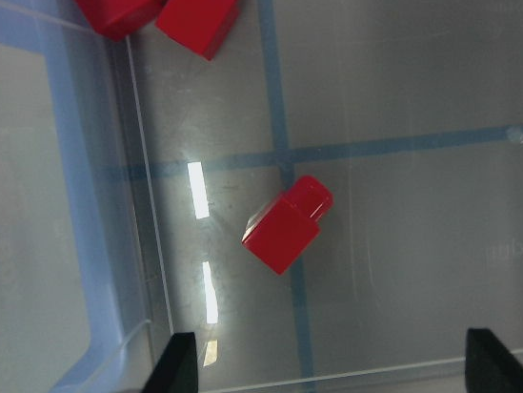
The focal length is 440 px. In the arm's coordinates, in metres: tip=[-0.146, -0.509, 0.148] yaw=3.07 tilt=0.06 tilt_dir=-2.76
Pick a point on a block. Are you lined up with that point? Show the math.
Block: pixel (287, 227)
Where the gripper would land: (303, 248)
Offset right in the image ≈ -0.012 m
Offset up in the image ≈ 0.022 m
Image right, in the arm's axes = (cos(yaw), sin(yaw)) = (cos(3.07), sin(3.07)) = (-0.997, 0.072)
Image up, in the arm's axes = (-sin(yaw), cos(yaw)) = (-0.072, -0.997)
Move = offset right * image right + offset up * image up = -0.012 * (-0.997, 0.072) + 0.022 * (-0.072, -0.997) = (0.010, -0.023) m
New position = tip + move = (-0.146, -0.509) + (0.010, -0.023) = (-0.136, -0.532) m
Length of the move = sqrt(0.010^2 + (-0.023)^2) = 0.025 m
Lined up (within 0.02 m)? 0.025 >= 0.02, so no
